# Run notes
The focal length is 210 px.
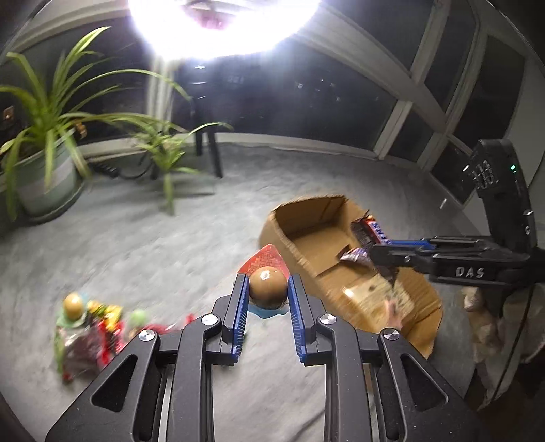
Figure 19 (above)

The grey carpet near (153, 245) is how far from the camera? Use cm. 24 cm.
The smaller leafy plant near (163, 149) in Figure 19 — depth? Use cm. 26 cm.
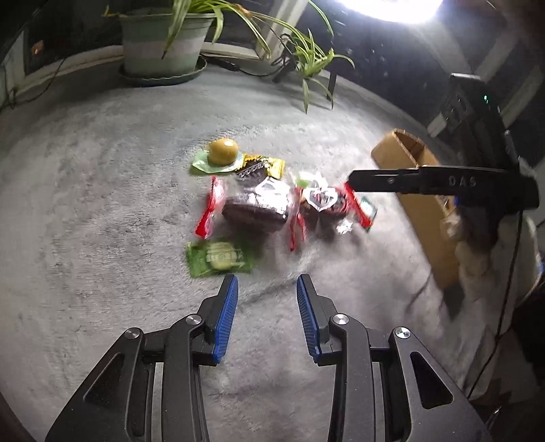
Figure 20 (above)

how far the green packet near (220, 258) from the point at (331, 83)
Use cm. 41 cm.
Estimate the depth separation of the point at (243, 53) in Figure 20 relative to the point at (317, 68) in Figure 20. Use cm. 8 cm.
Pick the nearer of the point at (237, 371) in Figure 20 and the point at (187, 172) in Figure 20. The point at (237, 371) in Figure 20.
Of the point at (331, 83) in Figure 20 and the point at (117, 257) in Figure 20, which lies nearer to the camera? The point at (117, 257) in Figure 20.
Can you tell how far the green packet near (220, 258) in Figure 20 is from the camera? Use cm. 15 cm.
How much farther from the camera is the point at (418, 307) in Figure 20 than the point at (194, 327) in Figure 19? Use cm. 13 cm.
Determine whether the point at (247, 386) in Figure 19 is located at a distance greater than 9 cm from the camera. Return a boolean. True
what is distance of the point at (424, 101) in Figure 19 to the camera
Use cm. 64 cm.
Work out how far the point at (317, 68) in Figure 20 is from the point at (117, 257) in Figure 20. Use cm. 38 cm.
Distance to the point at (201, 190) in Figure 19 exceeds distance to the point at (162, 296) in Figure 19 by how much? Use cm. 14 cm.
